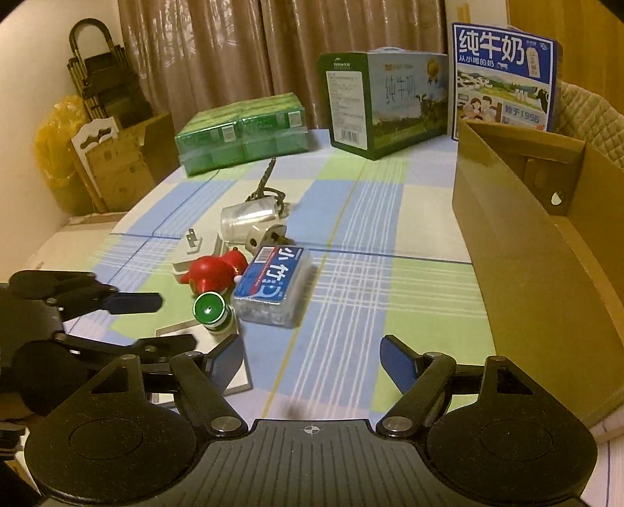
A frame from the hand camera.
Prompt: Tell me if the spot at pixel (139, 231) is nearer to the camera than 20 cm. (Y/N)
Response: N

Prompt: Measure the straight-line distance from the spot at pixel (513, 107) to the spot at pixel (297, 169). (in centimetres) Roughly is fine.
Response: 45 cm

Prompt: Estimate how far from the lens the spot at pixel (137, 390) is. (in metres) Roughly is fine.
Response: 0.06 m

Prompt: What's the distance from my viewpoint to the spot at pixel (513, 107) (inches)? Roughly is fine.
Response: 15 in

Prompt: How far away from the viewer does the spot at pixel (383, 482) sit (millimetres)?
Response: 41 mm

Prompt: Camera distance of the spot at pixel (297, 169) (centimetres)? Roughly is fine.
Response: 51 cm

